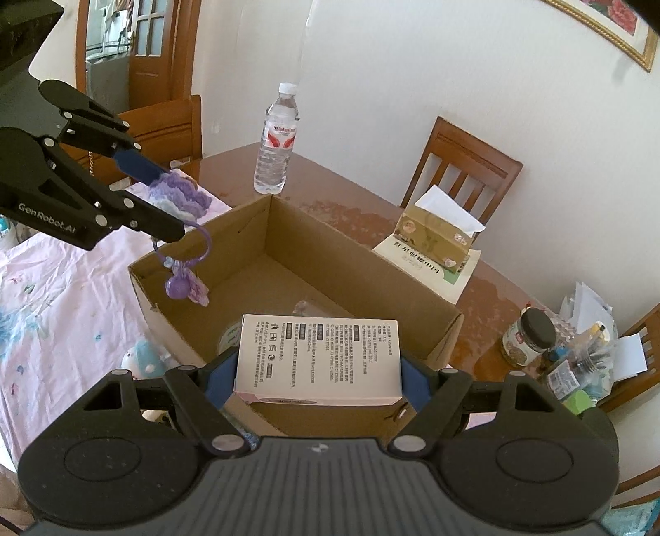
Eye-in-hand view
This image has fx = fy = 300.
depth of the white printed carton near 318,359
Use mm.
131 mm
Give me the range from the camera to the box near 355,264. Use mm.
367 mm
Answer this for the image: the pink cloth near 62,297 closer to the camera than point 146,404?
No
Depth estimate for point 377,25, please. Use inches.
36.6 in
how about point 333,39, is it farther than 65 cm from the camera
Yes
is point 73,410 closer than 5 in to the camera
Yes
